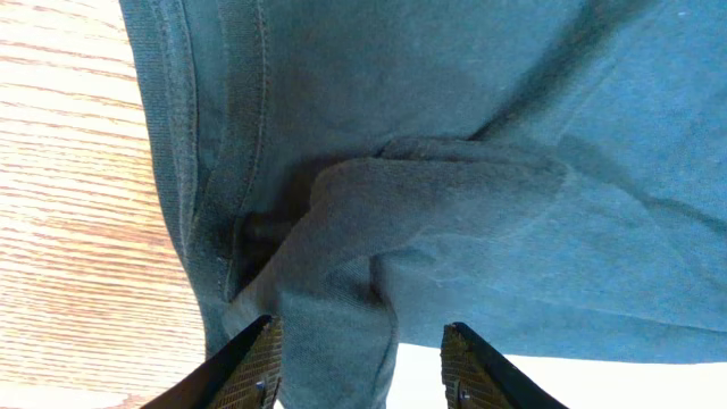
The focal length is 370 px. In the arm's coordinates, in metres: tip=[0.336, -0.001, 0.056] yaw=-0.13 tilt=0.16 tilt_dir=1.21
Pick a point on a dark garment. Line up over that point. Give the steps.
Dark garment: pixel (478, 140)
Spot straight below the gripper: (358, 262)
Error right in the image ≈ 0.048 m
Error up in the image ≈ 0.043 m
Image right, in the arm's axes = (cos(yaw), sin(yaw)) = (cos(-0.13), sin(-0.13)) = (0.992, -0.130)
Image up, in the arm's axes = (-sin(yaw), cos(yaw)) = (0.130, 0.992)
Move = error right × image right + error up × image up = 0.048 × (0.992, -0.130) + 0.043 × (0.130, 0.992) = (0.053, 0.036) m
New position = tip + move = (0.336, -0.001) + (0.053, 0.036) = (0.389, 0.035) m
Distance to move = √(0.053² + 0.036²) = 0.064 m
Lined up before moving (within 0.02 m)? 0.064 ≥ 0.02, so no
